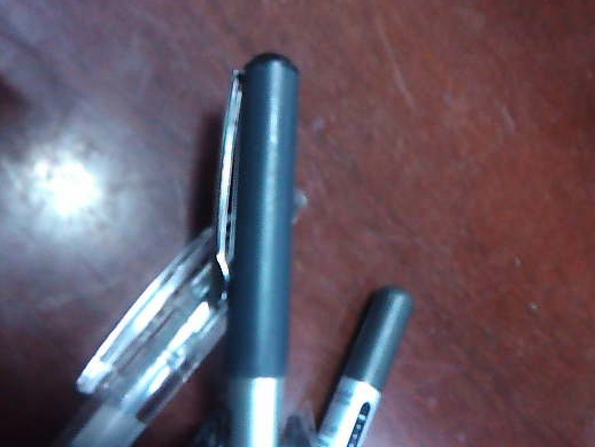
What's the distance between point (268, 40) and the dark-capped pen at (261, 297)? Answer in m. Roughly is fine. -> 0.07 m.
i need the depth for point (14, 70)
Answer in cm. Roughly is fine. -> 10 cm.
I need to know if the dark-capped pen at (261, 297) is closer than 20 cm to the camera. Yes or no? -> Yes.
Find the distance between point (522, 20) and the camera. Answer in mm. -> 165 mm.
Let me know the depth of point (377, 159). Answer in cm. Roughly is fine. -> 13 cm.
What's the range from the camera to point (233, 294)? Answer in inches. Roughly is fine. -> 3 in.
